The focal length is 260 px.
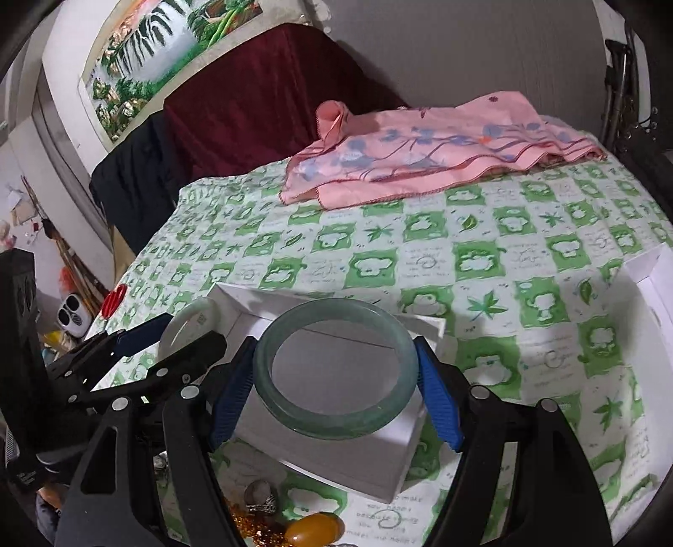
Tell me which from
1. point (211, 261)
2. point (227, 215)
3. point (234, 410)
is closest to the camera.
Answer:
point (234, 410)

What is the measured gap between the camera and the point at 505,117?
351mm

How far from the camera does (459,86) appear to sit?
17.06 inches

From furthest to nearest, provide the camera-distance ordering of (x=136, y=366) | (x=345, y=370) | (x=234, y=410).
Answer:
(x=136, y=366) > (x=345, y=370) > (x=234, y=410)

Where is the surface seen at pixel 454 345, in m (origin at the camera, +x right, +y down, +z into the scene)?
(0.078, 0.045, 0.152)

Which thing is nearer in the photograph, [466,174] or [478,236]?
[478,236]

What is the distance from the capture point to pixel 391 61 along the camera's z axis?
440 mm

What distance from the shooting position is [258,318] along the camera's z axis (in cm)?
21.9

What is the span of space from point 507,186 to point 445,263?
0.469ft

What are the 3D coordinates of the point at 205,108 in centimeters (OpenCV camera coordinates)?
(-29.1, -37.8, 43.9)

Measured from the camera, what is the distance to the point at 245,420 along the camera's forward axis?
16.1 cm

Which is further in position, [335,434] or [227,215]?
[227,215]

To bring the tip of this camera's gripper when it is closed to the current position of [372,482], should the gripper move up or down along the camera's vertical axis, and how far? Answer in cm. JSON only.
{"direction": "down", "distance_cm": 7.9}

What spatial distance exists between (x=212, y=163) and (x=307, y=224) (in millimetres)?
431

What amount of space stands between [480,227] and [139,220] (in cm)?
103.3

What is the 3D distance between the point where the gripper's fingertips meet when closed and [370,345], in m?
0.047

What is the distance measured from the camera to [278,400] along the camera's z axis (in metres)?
0.088

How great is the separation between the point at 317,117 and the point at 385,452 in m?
0.491

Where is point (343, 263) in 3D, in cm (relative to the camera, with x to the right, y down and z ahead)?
(0.8, -1.2, 24.0)

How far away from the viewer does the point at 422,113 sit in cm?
47.0

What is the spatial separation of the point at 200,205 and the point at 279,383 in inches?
19.51

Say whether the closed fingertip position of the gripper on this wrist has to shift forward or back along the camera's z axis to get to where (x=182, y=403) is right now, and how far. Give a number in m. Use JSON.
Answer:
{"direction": "back", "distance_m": 0.065}

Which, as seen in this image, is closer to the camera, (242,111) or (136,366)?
(136,366)

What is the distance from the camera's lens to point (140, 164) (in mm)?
644

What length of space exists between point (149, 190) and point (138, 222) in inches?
5.60

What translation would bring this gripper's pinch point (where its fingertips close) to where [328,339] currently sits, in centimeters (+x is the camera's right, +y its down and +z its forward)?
(-0.5, 0.9, 5.5)

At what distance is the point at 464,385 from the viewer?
0.076 metres
